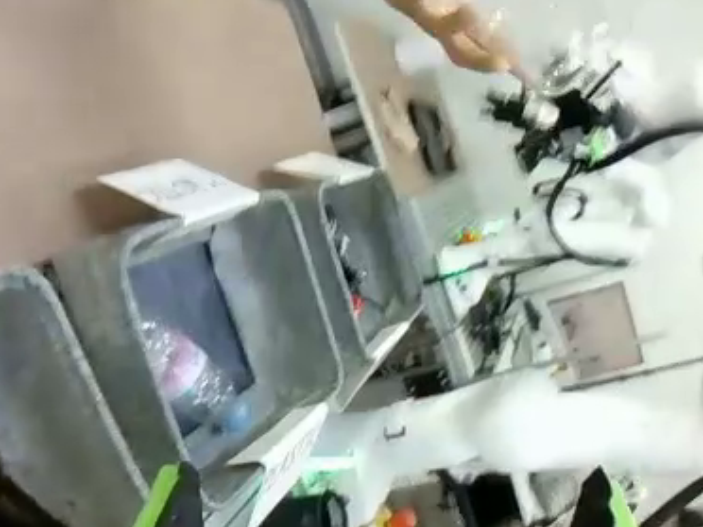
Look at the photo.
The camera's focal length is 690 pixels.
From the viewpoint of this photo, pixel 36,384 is 41 cm away.
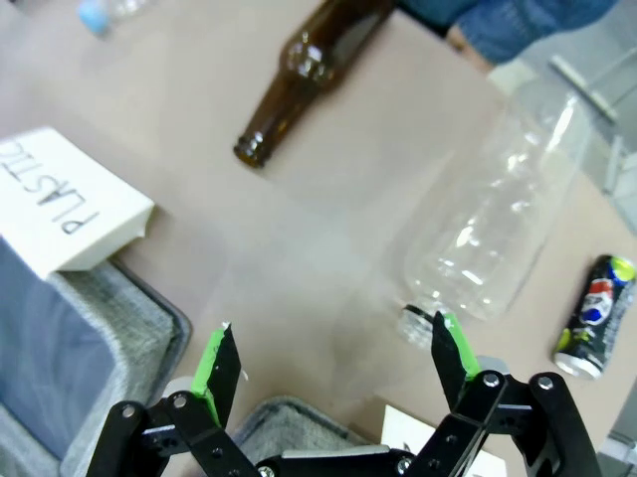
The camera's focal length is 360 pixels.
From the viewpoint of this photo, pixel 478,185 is 29 cm away.
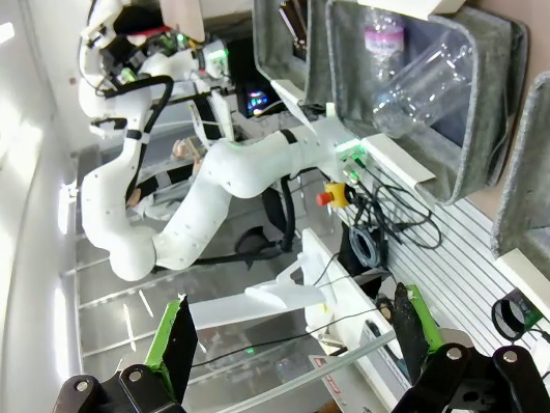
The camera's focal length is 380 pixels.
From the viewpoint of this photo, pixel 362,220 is 105 cm away.
